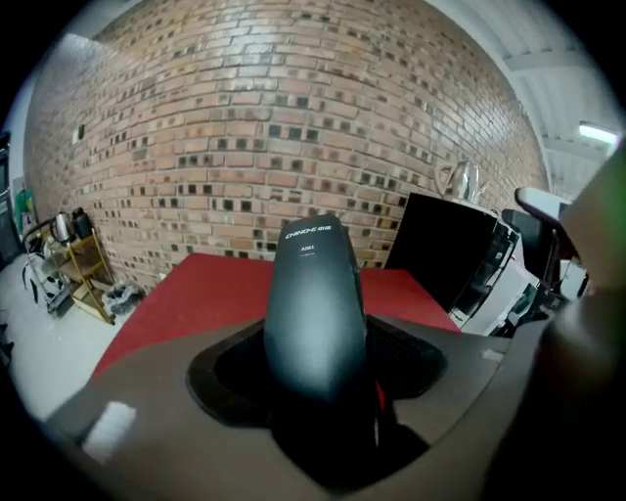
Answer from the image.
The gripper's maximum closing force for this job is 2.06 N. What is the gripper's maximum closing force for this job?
The maximum closing force is 2.06 N.
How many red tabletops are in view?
There is one red tabletop in view.
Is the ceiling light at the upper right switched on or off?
The ceiling light is switched on.
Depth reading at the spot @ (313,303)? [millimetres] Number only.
79
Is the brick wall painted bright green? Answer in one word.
No
